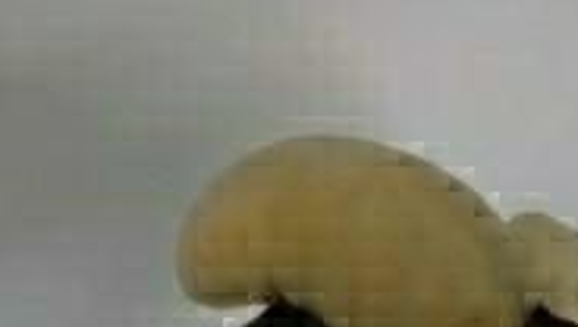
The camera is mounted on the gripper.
Is pixel (234, 246) at a shallower depth than pixel (146, 26)? Answer yes or no.
Yes.
Farther one, pixel (343, 221) or pixel (80, 33)?
Pixel (80, 33).
In terms of depth, which comes first from the camera: pixel (350, 234) or pixel (149, 127)?
Pixel (350, 234).
Given 20 cm, is pixel (318, 105) nearer the camera than that? Answer yes or no.
No.
Distance of pixel (234, 246) relative to pixel (350, 234) (centimeters)?
2.2 cm.
